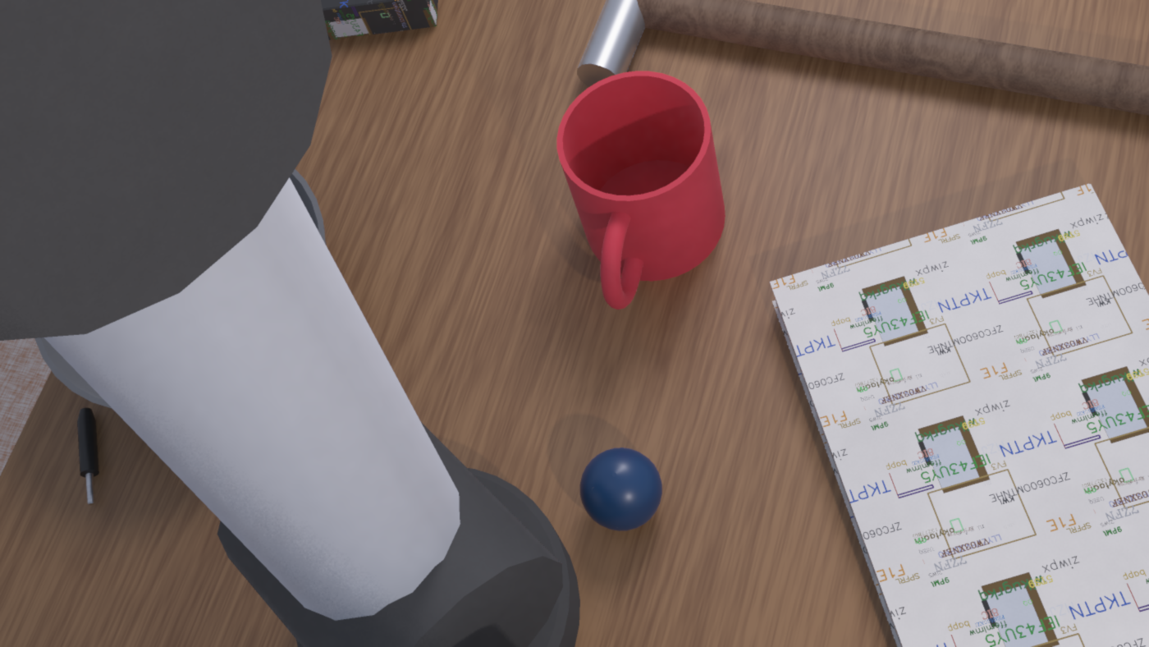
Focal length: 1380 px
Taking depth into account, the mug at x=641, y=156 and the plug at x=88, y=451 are 13.4 inches apart.
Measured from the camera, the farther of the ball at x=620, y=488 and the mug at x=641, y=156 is the mug.
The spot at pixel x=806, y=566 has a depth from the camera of 25.7 inches.
